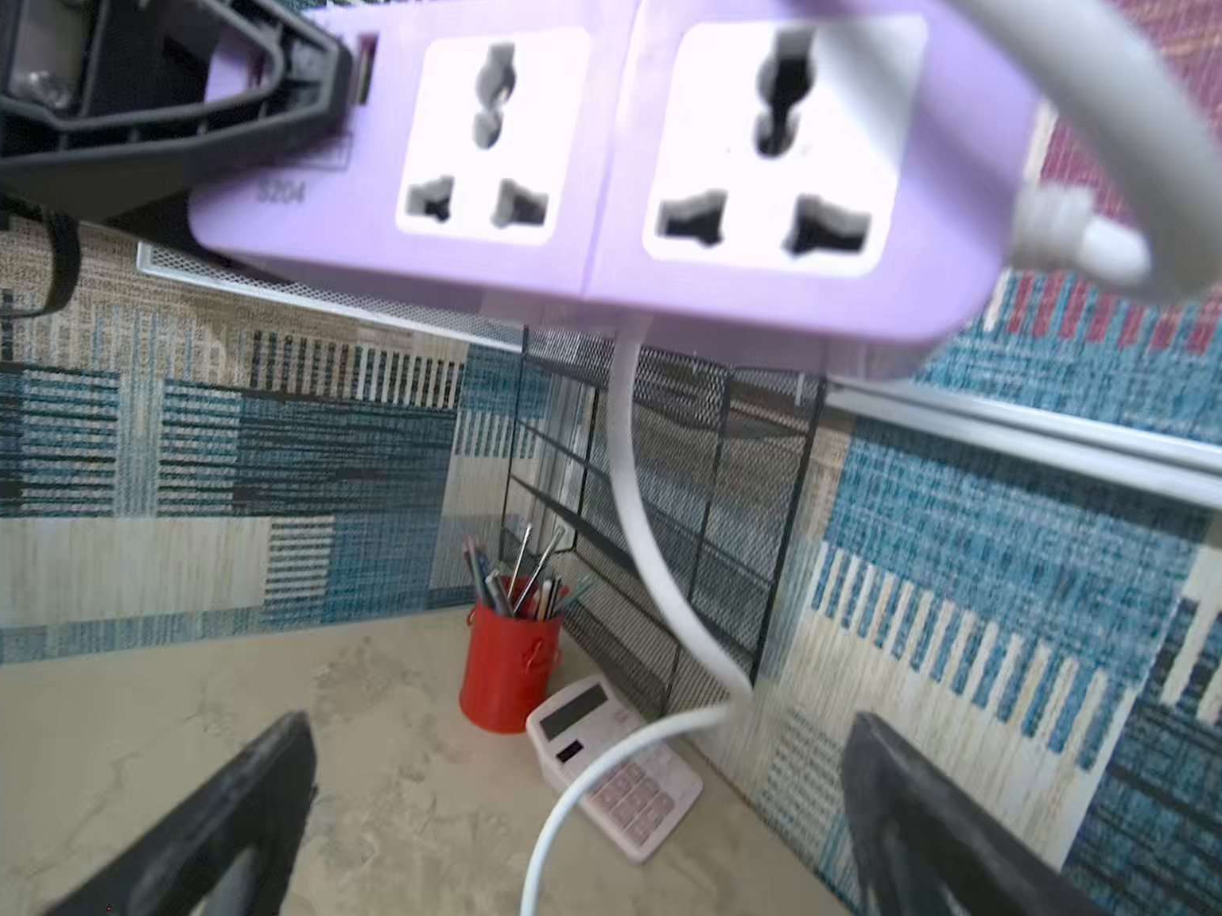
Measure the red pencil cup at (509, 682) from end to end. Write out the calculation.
Real span ≈ 11.4 cm
Endpoints: (504, 733), (516, 618)
Span in pixels = sqrt((516 - 504)^2 + (733 - 618)^2) = 116 px
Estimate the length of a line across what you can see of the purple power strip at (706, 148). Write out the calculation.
Real span ≈ 11.5 cm
Endpoints: (365, 85), (1012, 206)
Span in pixels = sqrt((1012 - 365)^2 + (206 - 85)^2) = 658 px
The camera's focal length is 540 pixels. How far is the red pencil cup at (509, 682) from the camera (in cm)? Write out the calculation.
Depth = focal length * real span / span in pixels = 540 * 11.4 / 116 = 53.1 cm
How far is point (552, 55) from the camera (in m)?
0.095
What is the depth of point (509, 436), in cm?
79.7
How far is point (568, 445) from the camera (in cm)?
79.2
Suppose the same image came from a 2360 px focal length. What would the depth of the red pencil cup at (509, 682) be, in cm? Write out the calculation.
Depth = focal length * real span / span in pixels = 2360 * 11.4 / 116 = 231.9 cm
